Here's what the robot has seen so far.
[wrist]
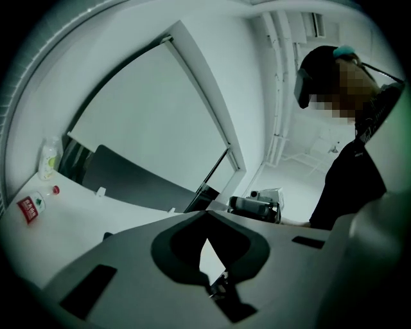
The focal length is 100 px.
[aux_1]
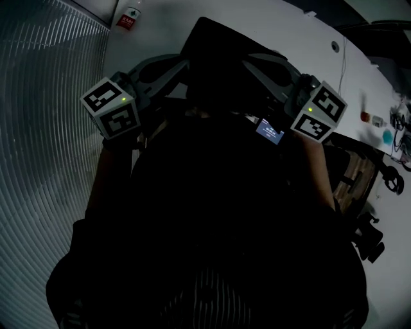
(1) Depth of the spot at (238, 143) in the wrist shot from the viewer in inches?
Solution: Around 46 in
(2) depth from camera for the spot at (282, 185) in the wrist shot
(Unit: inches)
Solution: Around 98 in
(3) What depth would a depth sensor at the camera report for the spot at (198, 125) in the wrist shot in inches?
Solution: Around 33 in
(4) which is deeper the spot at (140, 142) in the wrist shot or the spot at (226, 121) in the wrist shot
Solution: The spot at (226, 121) in the wrist shot
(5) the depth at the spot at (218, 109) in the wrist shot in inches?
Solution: Around 33 in
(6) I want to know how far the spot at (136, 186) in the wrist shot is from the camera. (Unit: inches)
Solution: Around 19 in
